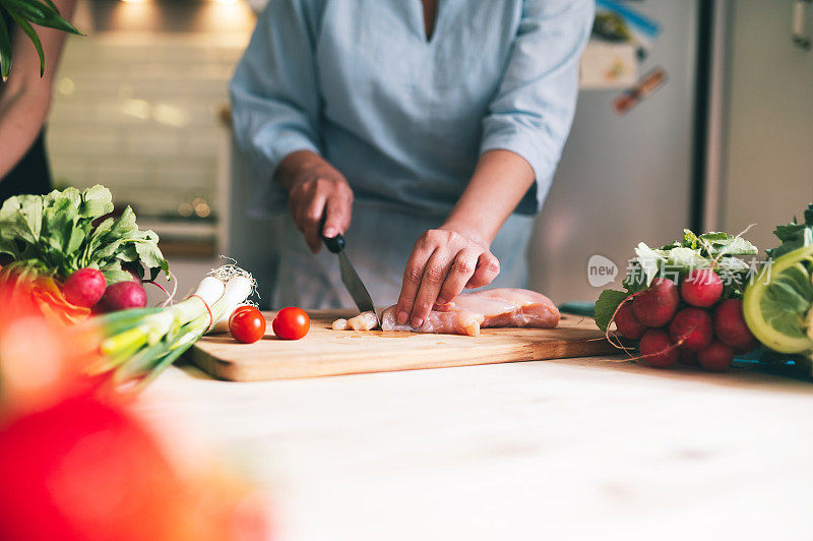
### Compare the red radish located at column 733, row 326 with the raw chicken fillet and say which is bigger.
the raw chicken fillet

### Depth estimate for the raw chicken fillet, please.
about 860mm

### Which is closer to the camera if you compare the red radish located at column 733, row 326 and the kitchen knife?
the red radish

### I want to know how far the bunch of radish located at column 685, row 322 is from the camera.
about 722mm

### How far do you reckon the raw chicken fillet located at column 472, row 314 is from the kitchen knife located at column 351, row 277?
about 146mm

